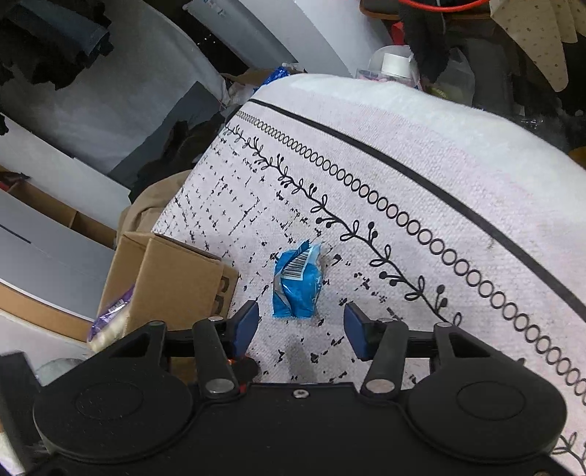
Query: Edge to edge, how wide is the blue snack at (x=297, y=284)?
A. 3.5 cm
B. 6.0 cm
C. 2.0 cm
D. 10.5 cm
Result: A.
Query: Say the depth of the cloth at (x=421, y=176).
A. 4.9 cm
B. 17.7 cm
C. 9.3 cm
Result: B.
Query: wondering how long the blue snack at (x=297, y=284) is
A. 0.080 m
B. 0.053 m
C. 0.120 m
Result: B.
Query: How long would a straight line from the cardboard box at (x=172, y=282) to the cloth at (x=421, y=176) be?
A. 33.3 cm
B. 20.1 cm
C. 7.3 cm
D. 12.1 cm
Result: B.
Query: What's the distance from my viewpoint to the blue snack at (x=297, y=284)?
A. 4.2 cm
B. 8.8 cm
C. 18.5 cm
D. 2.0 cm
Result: C.
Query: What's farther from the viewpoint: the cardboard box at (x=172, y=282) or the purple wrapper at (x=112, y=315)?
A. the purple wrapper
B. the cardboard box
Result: A.
